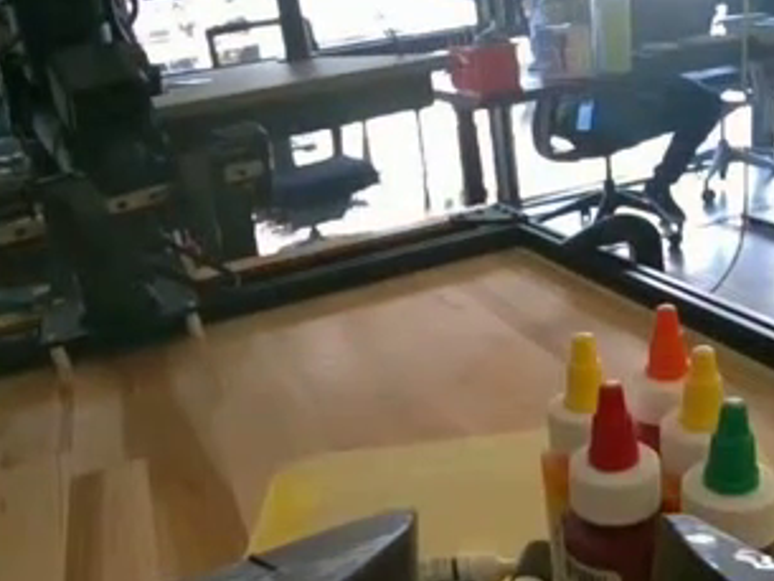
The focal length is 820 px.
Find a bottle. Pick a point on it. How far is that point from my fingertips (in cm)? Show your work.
Where the fingertips would meet: at (549, 546), depth ≈ 10.9 cm
Bottle: at (615, 470), depth ≈ 24.3 cm
Ahead = object depth - fingertip depth = 24.3 - 10.9 = 13.4 cm
Right of the fingertips ≈ 3.2 cm
Down from the fingertips ≈ 0.0 cm
Straight-line distance = √(ahead² + right² + down²) = √(13.4² + 3.2² + 0.0²) = 13.8 cm
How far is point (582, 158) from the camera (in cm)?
320.4
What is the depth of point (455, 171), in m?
3.00
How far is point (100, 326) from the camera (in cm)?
67.2
